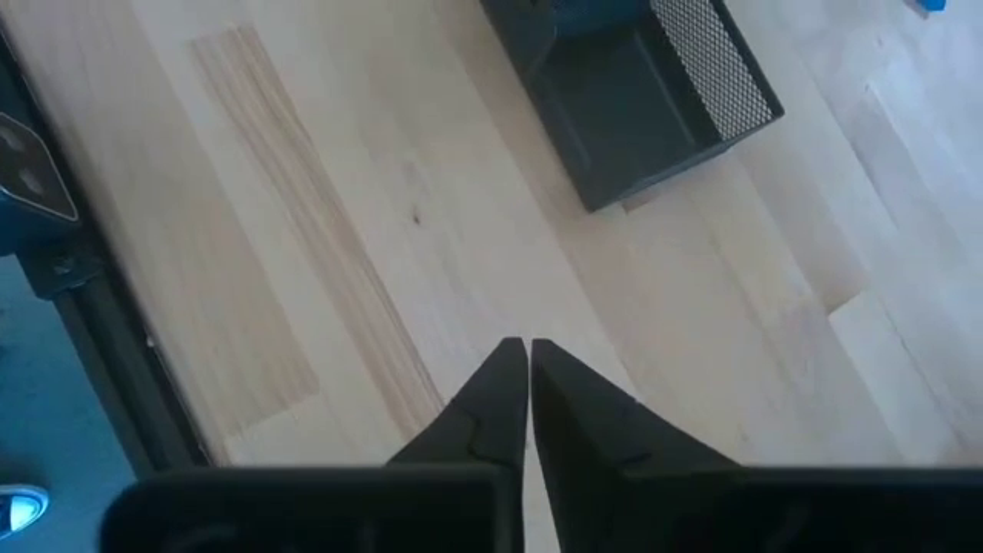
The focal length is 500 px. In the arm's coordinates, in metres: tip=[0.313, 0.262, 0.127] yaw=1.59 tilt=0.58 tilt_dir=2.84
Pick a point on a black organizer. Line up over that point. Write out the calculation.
Black organizer: pixel (642, 77)
Where the gripper would land: (451, 367)
Offset right in the image ≈ 0.113 m
Offset up in the image ≈ 0.175 m
Image right, in the arm's axes = (cos(yaw), sin(yaw)) = (cos(1.59), sin(1.59)) = (-0.019, 1.000)
Image up, in the arm's axes = (-sin(yaw), cos(yaw)) = (-1.000, -0.019)
Move = offset right × image right + offset up × image up = 0.113 × (-0.019, 1.000) + 0.175 × (-1.000, -0.019) = (-0.177, 0.110) m
Target = tip + move = (0.313, 0.262) + (-0.177, 0.110) = (0.136, 0.372) m
Length of the move = √((-0.177)² + 0.110²) = 0.208 m
Lined up already (within 0.02 m)? 0.208 ≥ 0.02, so no
